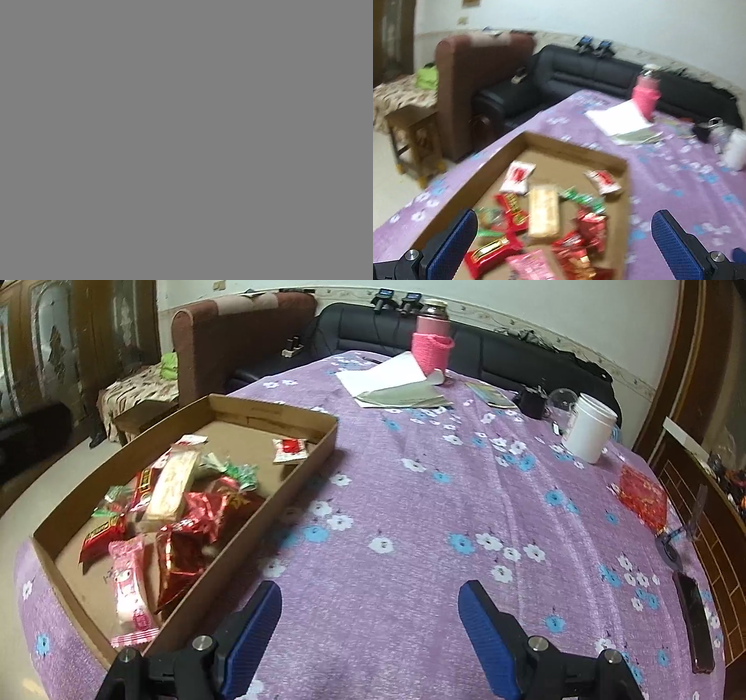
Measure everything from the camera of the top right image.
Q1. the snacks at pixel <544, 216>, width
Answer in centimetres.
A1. about 3.9 cm

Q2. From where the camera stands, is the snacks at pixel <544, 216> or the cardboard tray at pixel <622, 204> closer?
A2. the snacks

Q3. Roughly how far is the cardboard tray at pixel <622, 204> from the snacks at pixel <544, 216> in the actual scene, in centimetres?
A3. about 12.3 cm

